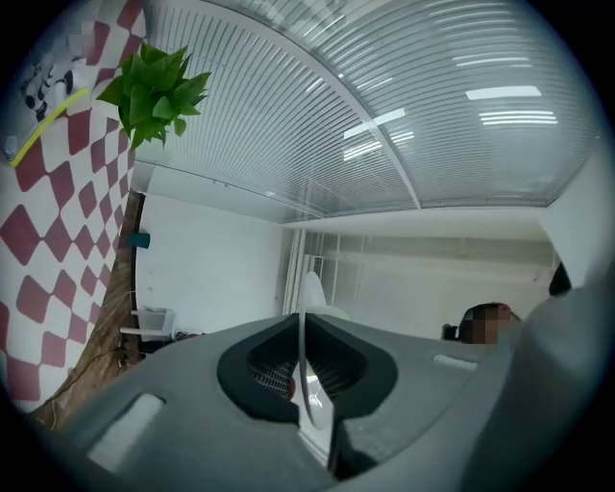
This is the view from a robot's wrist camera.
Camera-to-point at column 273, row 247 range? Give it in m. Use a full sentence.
Seen from the camera, the point at column 273, row 247 lies at a depth of 2.89 m.

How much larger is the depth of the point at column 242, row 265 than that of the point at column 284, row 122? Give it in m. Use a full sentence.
The front-to-back separation from the point at column 284, row 122 back to the point at column 242, row 265 is 2.01 m.

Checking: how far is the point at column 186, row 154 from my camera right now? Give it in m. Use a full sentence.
The estimated depth of the point at column 186, row 154 from the camera is 0.64 m.

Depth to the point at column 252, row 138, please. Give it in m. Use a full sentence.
In this image, the depth of the point at column 252, row 138 is roughly 0.56 m.

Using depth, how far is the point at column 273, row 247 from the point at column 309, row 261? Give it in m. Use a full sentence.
The estimated distance from the point at column 309, row 261 to the point at column 273, row 247 is 0.80 m.

